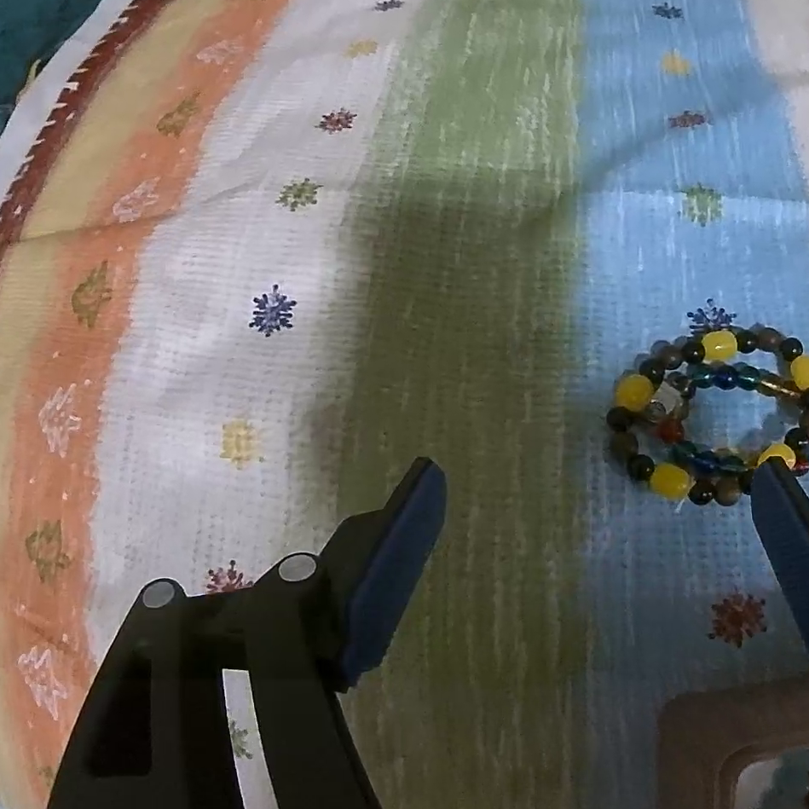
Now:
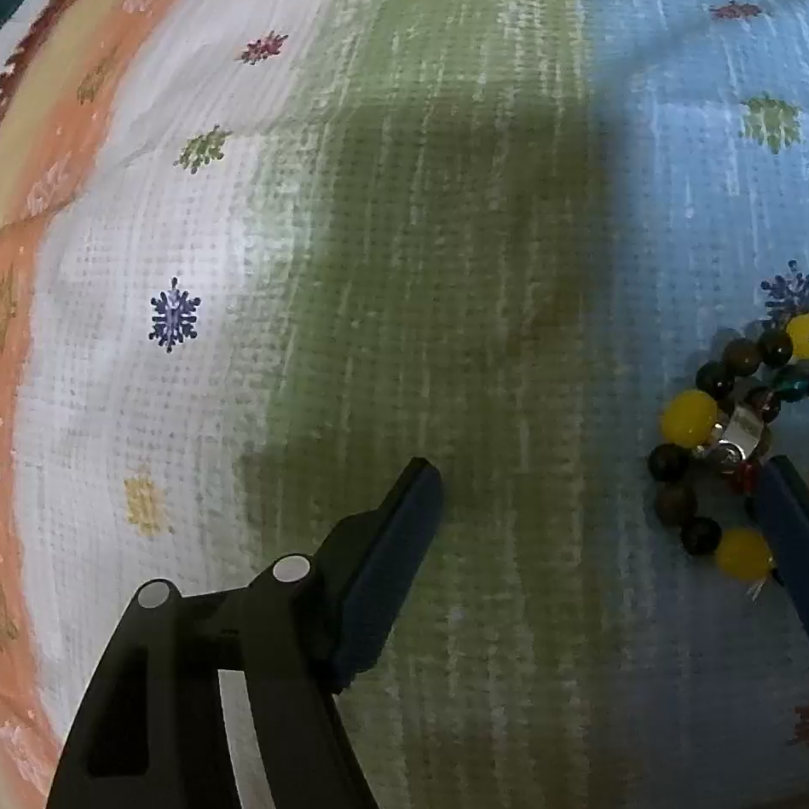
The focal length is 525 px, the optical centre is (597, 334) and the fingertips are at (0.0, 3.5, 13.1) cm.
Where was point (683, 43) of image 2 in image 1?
[644, 147]
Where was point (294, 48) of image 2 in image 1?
[363, 125]
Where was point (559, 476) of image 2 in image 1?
[550, 424]
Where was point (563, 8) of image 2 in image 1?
[563, 115]
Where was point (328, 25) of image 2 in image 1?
[389, 111]
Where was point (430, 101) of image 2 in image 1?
[468, 181]
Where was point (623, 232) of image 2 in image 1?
[596, 278]
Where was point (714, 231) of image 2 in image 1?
[656, 279]
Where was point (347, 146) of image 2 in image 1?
[411, 207]
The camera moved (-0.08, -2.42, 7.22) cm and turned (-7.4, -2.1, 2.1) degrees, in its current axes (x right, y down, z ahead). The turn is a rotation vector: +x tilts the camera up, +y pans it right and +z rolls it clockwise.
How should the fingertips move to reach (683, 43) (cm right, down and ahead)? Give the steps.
Match in image 1: (644, 147)
Lens distortion: too large to triangulate
Depth by eye: about 15.8 cm
Right of the camera: about 2.9 cm
Down from the camera: about -9.9 cm
Offset = (right, down, depth) - fingertips = (2.9, -9.9, 15.8) - (0.0, 3.5, 13.1) = (2.9, -13.4, 2.7) cm
Would the fingertips close on that exact spot? no
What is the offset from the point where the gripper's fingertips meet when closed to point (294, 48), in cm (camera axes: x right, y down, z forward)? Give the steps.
Match in image 1: (363, 125)
Lens distortion: too large to triangulate
Depth by eye: about 15.2 cm
Right of the camera: about -11.4 cm
Down from the camera: about -10.8 cm
Offset = (right, down, depth) - fingertips = (-11.4, -10.8, 15.2) - (0.0, 3.5, 13.1) = (-11.4, -14.3, 2.1) cm
Would the fingertips close on that exact spot? no
